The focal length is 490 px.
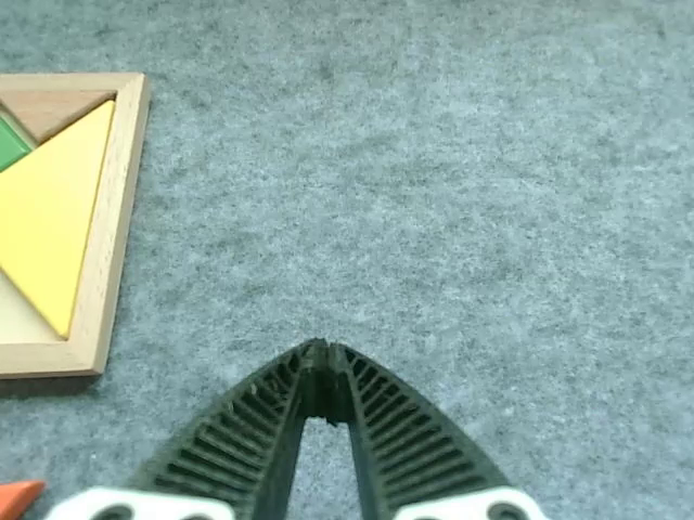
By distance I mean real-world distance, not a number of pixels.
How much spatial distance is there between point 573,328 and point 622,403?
28mm

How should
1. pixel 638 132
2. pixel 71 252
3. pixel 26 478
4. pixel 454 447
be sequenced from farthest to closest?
pixel 638 132
pixel 71 252
pixel 26 478
pixel 454 447

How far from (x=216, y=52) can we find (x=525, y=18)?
0.468ft

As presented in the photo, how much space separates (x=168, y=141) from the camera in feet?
0.644

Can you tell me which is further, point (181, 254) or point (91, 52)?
point (91, 52)

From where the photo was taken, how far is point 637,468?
0.497 feet

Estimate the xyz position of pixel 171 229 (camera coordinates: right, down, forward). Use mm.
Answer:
(-69, -12, 180)

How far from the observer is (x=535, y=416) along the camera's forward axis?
0.157 metres

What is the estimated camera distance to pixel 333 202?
186 mm

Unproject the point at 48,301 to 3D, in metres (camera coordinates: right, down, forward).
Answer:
(-0.101, 0.013, 0.159)

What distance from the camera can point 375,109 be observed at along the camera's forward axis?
20.4cm

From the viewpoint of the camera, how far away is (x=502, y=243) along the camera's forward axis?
181 mm

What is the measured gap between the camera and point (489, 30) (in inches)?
8.89

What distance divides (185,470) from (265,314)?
0.282ft

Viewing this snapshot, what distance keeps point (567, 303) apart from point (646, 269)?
34 millimetres

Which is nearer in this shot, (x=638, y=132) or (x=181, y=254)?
(x=181, y=254)

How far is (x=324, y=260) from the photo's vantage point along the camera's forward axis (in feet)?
0.579

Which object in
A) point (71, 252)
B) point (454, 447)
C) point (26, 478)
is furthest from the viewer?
point (71, 252)

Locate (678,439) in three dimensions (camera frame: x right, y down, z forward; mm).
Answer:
(101, 57, 155)

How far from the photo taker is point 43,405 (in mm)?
155

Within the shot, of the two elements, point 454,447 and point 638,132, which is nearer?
point 454,447

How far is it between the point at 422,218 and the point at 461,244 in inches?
0.69
